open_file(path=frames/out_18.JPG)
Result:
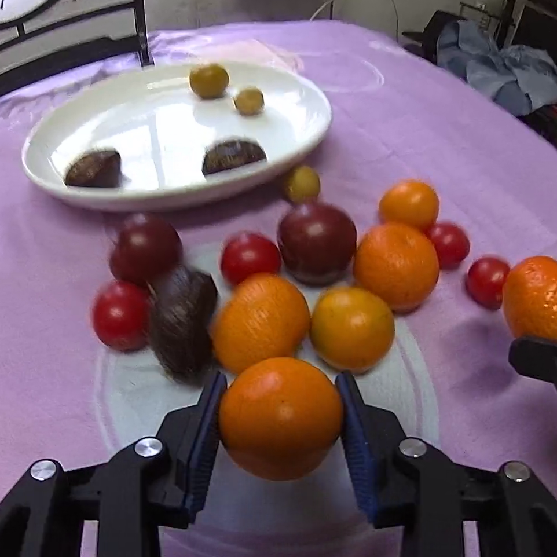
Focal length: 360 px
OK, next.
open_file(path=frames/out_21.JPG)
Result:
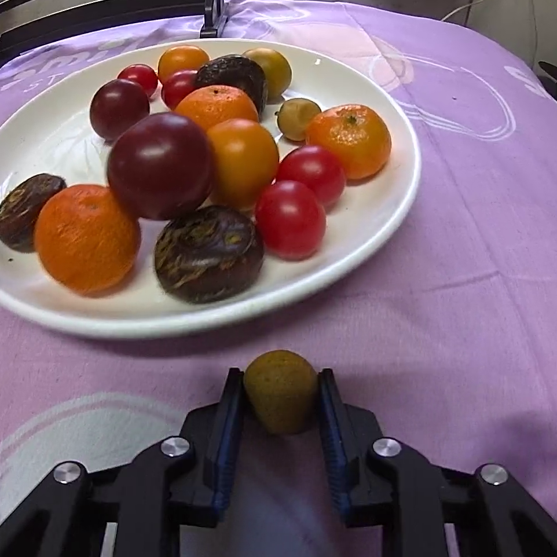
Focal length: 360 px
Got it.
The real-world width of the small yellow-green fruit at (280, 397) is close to 23 millimetres.
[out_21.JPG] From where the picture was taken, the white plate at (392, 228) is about 125 millimetres away.
